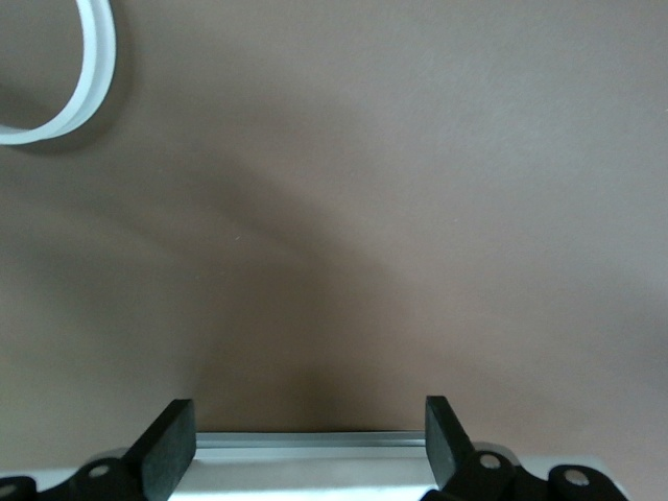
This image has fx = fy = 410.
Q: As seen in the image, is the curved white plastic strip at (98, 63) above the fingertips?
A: Yes.
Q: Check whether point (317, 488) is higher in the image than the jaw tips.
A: No.
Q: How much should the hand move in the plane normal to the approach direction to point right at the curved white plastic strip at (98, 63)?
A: Left by 14.8cm and up by 18.0cm.
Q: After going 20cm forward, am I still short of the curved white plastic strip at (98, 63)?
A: No.
